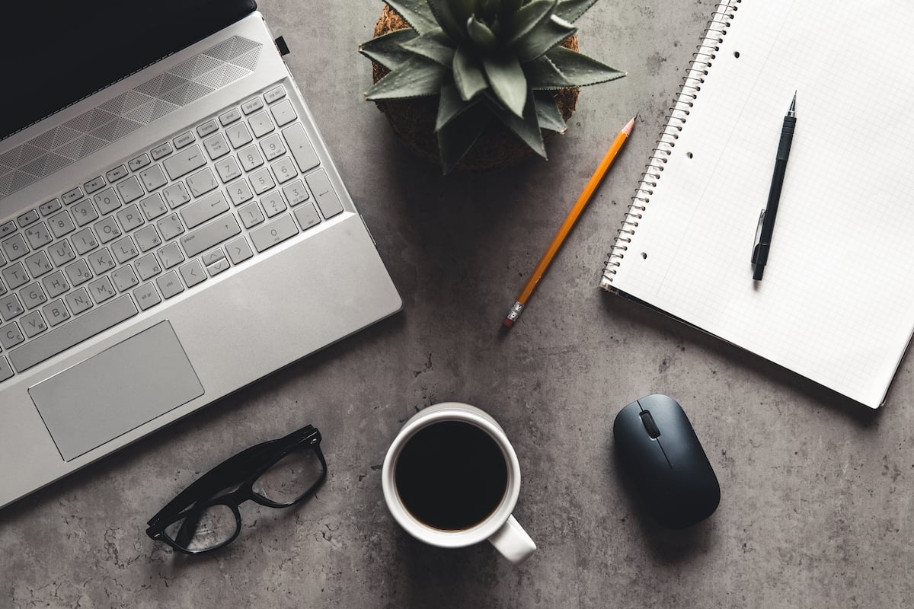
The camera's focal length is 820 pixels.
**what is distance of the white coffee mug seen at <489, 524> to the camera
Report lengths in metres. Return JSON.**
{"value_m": 0.546}

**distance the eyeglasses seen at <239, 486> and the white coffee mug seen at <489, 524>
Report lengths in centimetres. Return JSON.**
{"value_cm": 20.5}

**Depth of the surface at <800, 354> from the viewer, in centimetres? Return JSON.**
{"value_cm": 60.9}

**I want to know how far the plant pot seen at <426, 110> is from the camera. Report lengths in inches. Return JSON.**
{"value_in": 20.2}

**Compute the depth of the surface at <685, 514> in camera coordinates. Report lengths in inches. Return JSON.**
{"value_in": 23.7}

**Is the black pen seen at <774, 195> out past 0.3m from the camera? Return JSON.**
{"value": true}

